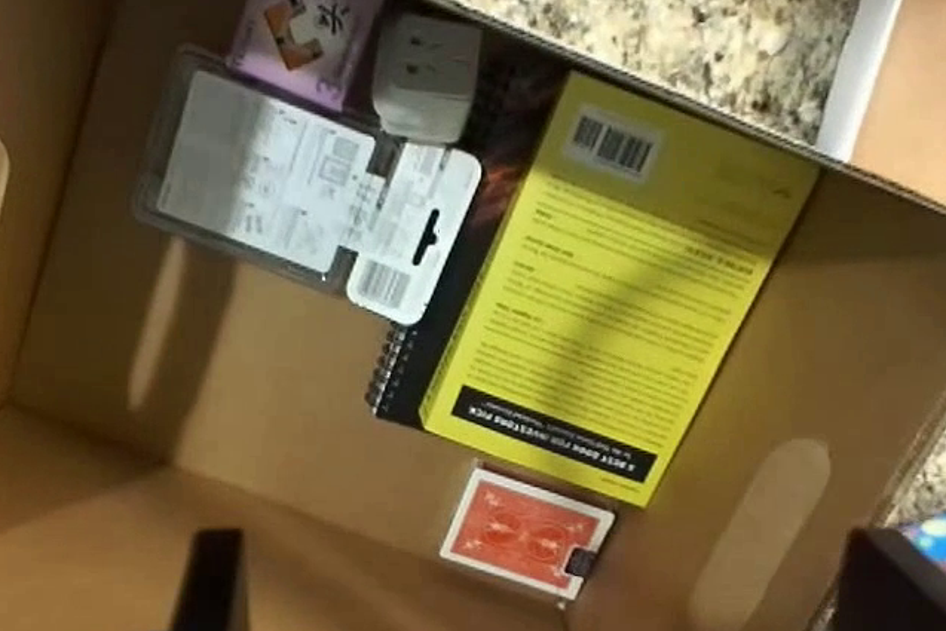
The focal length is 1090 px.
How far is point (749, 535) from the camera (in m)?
0.491
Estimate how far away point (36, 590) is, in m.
0.518
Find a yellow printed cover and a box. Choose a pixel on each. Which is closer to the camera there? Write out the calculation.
Yellow printed cover: pixel (654, 214), depth: about 56.6 cm
Box: pixel (138, 414), depth: about 66.6 cm
Depths: 56.6 < 66.6
Closer: yellow printed cover
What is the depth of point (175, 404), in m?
0.662
